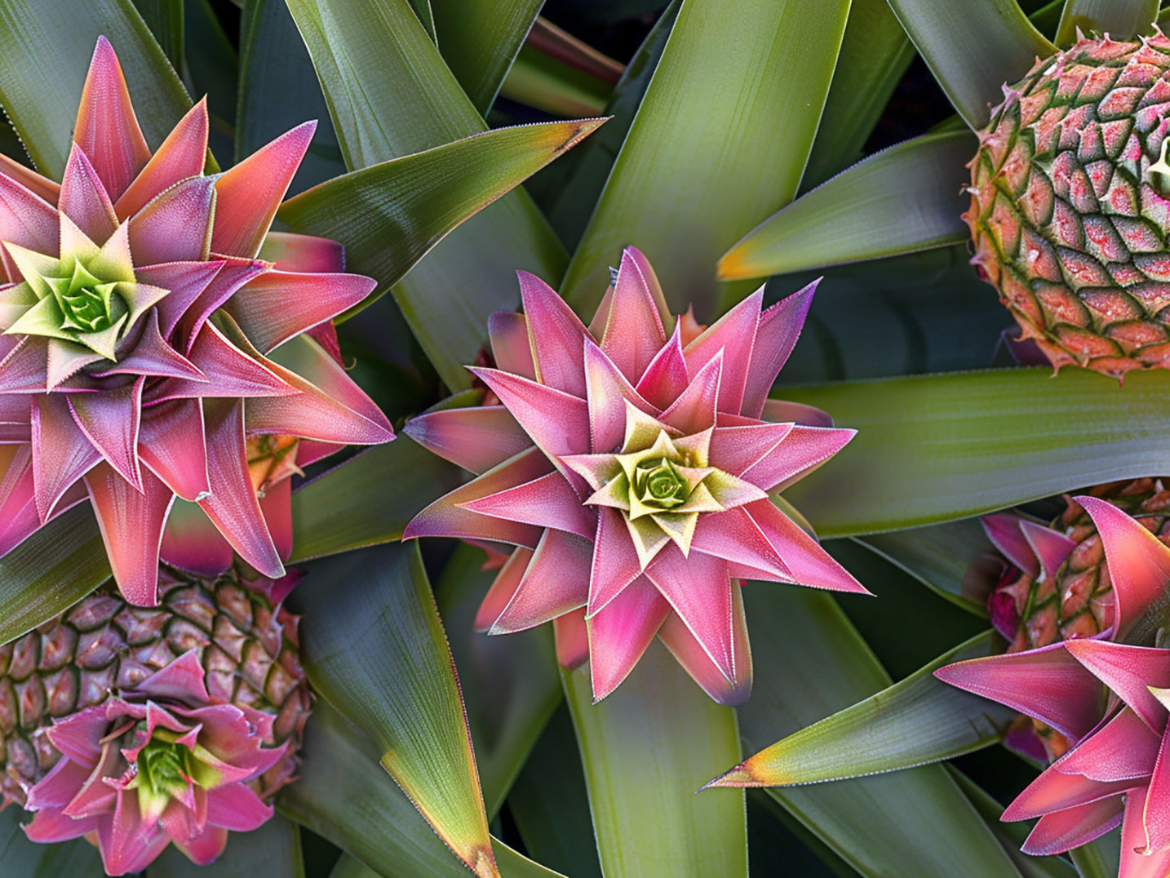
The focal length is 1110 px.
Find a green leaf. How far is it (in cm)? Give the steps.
Pixel: (427, 198)
Endpoints: (293, 229), (600, 122)
Span in the image = sqrt((600 - 293)^2 + (229 - 122)^2) = 325 px
Physical span ≈ 9.3 cm
Distance = focal length * physical span / span in the image = 1110 * 9.3 / 325 = 31.8 cm
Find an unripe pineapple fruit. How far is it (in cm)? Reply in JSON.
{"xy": [130, 658], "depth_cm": 35.2}
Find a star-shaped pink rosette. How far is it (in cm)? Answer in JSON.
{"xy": [127, 339], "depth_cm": 26.6}
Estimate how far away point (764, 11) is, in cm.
34.9
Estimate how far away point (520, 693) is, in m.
0.41
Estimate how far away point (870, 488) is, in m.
0.37
